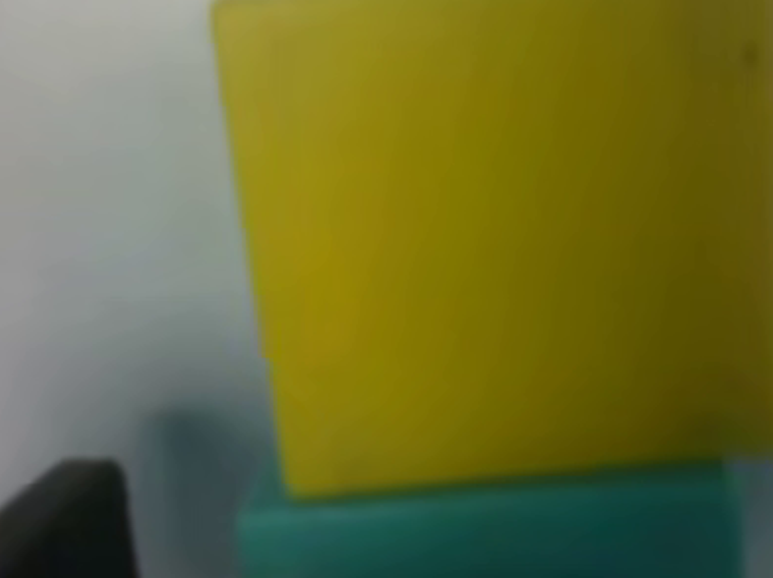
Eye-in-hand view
The arm's lateral step to align the jaws with the matte yellow cube near 502,140 is 0.002 m left.
The gripper's vertical error to the matte yellow cube near 502,140, expressed in its own frame, is 0.044 m up.
Measured sideways from the fingers, the position of the teal cube near 608,573 is 0.007 m right.
